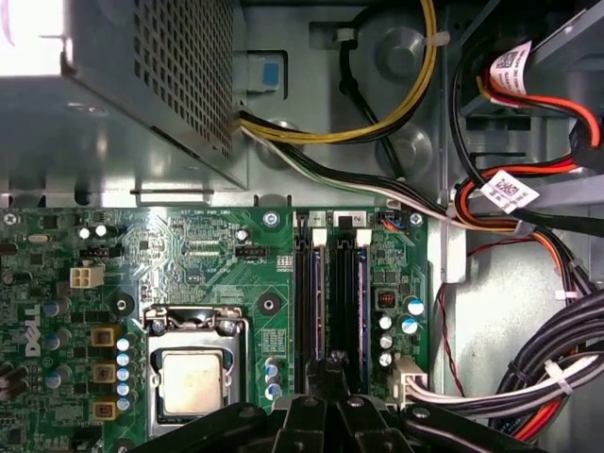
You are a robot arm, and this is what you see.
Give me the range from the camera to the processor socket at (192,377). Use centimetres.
Depth: 18.3 centimetres.
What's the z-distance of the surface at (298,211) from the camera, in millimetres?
188 millimetres.
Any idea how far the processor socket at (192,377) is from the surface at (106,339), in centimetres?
~4.7 centimetres
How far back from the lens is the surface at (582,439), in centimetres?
Around 20.7 centimetres.
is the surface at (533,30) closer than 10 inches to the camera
Yes.
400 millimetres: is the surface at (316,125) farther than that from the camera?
No.
